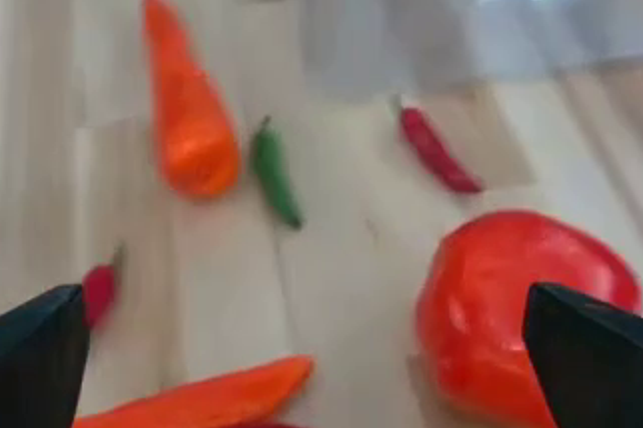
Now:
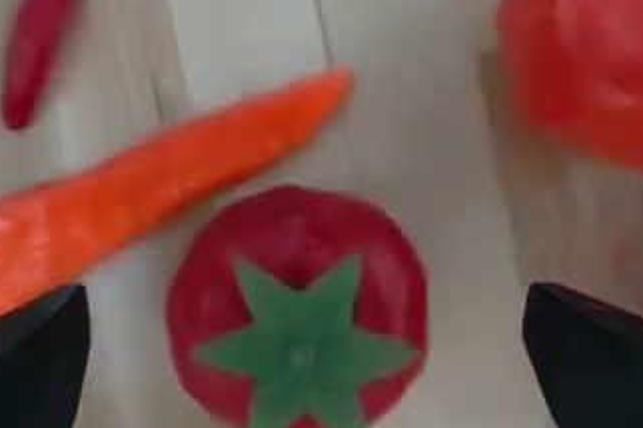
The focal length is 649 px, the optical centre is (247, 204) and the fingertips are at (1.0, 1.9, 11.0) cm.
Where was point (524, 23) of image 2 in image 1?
[430, 321]
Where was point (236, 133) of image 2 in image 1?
[221, 396]
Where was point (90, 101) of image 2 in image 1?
[111, 369]
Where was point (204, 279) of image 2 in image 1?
out of view
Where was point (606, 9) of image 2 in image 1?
[479, 303]
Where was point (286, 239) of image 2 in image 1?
out of view
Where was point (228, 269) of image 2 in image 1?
out of view
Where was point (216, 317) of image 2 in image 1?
out of view
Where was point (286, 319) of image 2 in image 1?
out of view
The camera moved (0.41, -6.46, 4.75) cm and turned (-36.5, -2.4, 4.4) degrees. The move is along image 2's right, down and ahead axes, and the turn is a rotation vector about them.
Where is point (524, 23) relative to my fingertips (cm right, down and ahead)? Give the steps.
In image 1: (430, 321)
Lens distortion: small
With the camera's turn undone = (430, 321) rotated by (36.5, 2.4, -4.4) degrees = (474, -136)
Disparity in y = -136 - 23 = -159 px
Pixels from centre = -136 - 204 = -340 px
Depth = (focal length · move down - pixels from centre · move ahead) / disparity = (649 · (-6.46) - (-340) · 4.75) / (-159) = (-4192.54 - (-1615)) / (-159) = -2577.54 / (-159) = 16.2 cm
Right of the camera = (x - centre x) · depth / focal length = (524 - 247) · 16.2 / 649 = 6.9 cm
Down from the camera = (y - centre y) · depth / focal length = (23 - 204) · 16.2 / 649 = -4.5 cm
Offset = (right, down, depth) - fingertips = (6.9, -4.5, 16.2) - (1.0, 1.9, 11.0) = (5.9, -6.4, 5.2) cm
Is that point where the fingertips would close? no
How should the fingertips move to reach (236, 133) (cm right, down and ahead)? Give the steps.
In image 1: (221, 396)
Lens distortion: small
With the camera's turn undone = (221, 396) rotated by (36.5, 2.4, -4.4) degrees = (247, -32)
Disparity in y = -32 - 133 = -165 px
Pixels from centre = -32 - 204 = -236 px
Depth = (focal length · move down - pixels from centre · move ahead) / disparity = (649 · (-6.46) - (-236) · 4.75) / (-165) = (-4192.54 - (-1121)) / (-165) = -3071.54 / (-165) = 18.6 cm
Right of the camera = (x - centre x) · depth / focal length = (236 - 247) · 18.6 / 649 = -0.3 cm
Down from the camera = (y - centre y) · depth / focal length = (133 - 204) · 18.6 / 649 = -2.0 cm
Offset = (right, down, depth) - fingertips = (-0.3, -2.0, 18.6) - (1.0, 1.9, 11.0) = (-1.3, -3.9, 7.6) cm
Is that point where the fingertips would close? no
